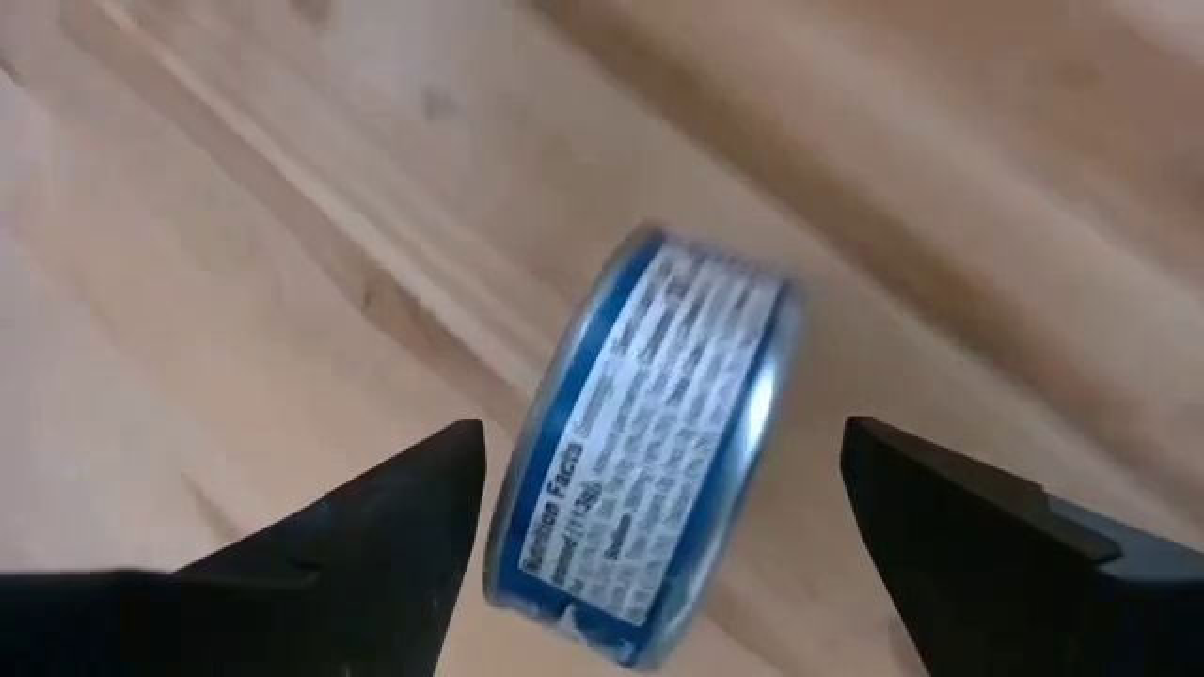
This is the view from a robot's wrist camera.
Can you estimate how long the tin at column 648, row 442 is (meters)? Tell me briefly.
The longest side of the tin at column 648, row 442 is approximately 0.072 meters.
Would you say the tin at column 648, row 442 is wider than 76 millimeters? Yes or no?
No
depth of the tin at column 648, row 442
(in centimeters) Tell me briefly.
Measured from the camera, the tin at column 648, row 442 is 9.4 centimeters away.
